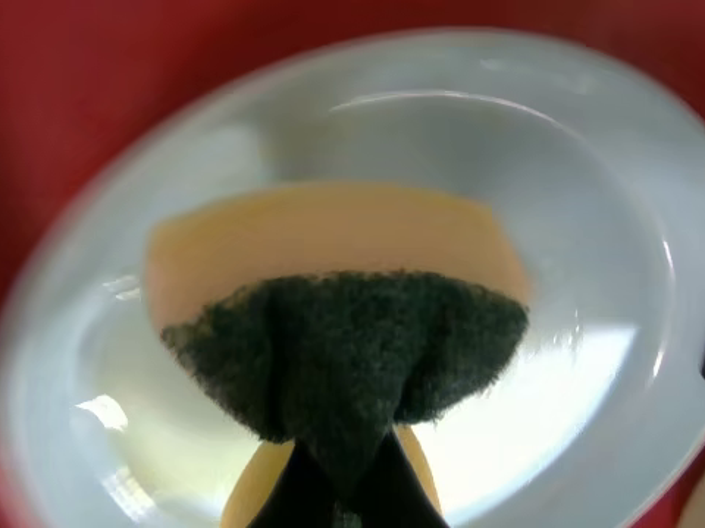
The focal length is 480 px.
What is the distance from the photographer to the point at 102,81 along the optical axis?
0.291ft

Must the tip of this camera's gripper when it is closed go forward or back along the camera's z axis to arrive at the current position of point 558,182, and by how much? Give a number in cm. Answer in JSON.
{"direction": "forward", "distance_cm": 2.2}

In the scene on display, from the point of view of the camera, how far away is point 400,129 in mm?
104

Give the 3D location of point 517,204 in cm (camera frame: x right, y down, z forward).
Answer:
(4.1, -1.5, 11.8)

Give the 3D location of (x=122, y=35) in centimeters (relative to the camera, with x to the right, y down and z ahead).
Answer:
(-4.2, -4.2, 8.6)

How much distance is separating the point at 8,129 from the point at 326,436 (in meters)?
0.082

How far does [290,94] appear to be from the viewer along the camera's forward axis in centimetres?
9.7

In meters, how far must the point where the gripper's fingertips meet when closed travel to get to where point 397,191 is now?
0.053

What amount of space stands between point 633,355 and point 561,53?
0.098m

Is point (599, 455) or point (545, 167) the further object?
point (599, 455)

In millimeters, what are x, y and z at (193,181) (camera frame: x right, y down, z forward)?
(-34, -17, 100)

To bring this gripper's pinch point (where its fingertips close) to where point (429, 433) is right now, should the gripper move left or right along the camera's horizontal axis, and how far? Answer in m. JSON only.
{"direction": "right", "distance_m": 0.025}

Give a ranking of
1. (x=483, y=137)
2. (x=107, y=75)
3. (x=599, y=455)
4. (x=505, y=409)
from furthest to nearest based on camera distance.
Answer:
1. (x=599, y=455)
2. (x=505, y=409)
3. (x=483, y=137)
4. (x=107, y=75)

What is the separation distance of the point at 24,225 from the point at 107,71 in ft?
0.122

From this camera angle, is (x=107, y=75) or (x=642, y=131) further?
(x=642, y=131)

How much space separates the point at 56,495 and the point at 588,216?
6.31 inches

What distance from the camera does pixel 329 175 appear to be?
0.105 metres

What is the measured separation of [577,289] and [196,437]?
113 millimetres

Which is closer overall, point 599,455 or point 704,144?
point 704,144

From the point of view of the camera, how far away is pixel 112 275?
0.106 meters

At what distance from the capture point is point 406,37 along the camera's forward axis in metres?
0.096

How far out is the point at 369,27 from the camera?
0.310 feet

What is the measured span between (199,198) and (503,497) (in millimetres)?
146

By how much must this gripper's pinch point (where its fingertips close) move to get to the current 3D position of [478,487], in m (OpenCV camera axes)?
(0.044, 0.043, 0.068)

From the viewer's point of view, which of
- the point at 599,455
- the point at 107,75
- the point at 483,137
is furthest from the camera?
the point at 599,455

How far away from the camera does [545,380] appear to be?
14.7 centimetres

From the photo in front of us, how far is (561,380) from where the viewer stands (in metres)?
0.148
